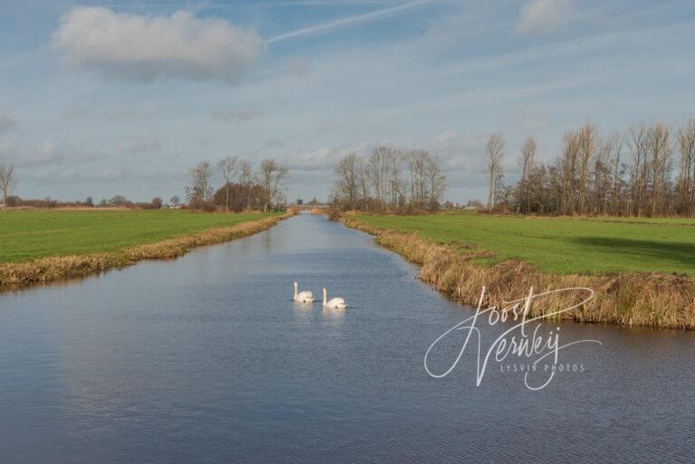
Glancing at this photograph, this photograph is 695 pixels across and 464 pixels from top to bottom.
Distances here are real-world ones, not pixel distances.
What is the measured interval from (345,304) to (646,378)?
382 inches

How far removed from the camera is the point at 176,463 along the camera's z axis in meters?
7.68

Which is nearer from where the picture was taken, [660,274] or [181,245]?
[660,274]

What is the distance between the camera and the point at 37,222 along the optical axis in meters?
72.2

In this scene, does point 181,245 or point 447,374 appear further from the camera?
point 181,245

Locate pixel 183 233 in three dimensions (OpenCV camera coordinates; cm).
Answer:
(-1461, 16, 5344)

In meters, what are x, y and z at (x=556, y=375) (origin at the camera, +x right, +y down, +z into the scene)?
(4.14, 2.85, 11.92)

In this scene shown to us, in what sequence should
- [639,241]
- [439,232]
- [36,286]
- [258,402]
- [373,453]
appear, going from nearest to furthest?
[373,453], [258,402], [36,286], [639,241], [439,232]

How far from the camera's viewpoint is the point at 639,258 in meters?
28.6

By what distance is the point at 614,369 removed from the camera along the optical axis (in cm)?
1214

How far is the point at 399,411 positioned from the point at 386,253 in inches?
1236

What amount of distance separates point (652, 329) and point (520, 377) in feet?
19.8

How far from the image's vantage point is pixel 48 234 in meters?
48.7

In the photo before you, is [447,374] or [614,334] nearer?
[447,374]

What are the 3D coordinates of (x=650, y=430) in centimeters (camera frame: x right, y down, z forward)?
(447, 294, 888)

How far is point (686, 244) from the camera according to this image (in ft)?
126

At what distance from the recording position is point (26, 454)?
7.92 meters

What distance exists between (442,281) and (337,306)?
6.02 m

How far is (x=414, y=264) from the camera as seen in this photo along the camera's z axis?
1324 inches

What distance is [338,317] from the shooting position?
17.3 m

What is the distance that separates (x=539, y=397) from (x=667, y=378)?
2914 mm

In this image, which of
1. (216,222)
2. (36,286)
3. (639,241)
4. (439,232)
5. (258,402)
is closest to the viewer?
(258,402)

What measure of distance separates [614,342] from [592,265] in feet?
34.3
